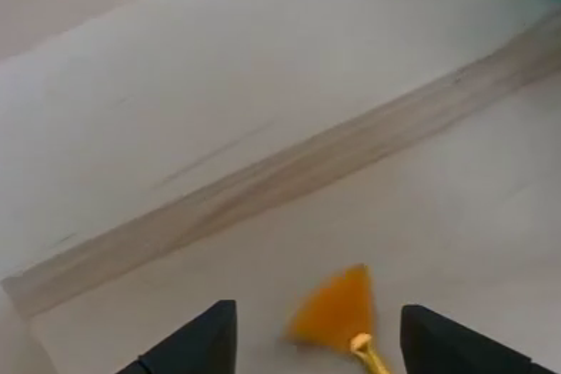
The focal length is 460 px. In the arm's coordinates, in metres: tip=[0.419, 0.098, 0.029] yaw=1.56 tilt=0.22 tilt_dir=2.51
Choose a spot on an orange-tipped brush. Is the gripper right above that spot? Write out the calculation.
Orange-tipped brush: pixel (333, 323)
Going straight down, the gripper lands at: (311, 307)
Gap right in the image: about 0.006 m
Gap up in the image: about -0.005 m
Image right, in the arm's axes = (cos(yaw), sin(yaw)) = (cos(1.56), sin(1.56)) = (0.011, 1.000)
Image up, in the arm's axes = (-sin(yaw), cos(yaw)) = (-1.000, 0.011)
Move = gap right * image right + gap up * image up = 0.006 * (0.011, 1.000) + (-0.005) * (-1.000, 0.011) = (0.005, 0.006) m
Goal = tip + move = (0.419, 0.098) + (0.005, 0.006) = (0.424, 0.104) m
Distance to move = sqrt(0.005^2 + 0.006^2) = 0.008 m
Lined up (within 0.02 m)? 0.008 < 0.02, so yes
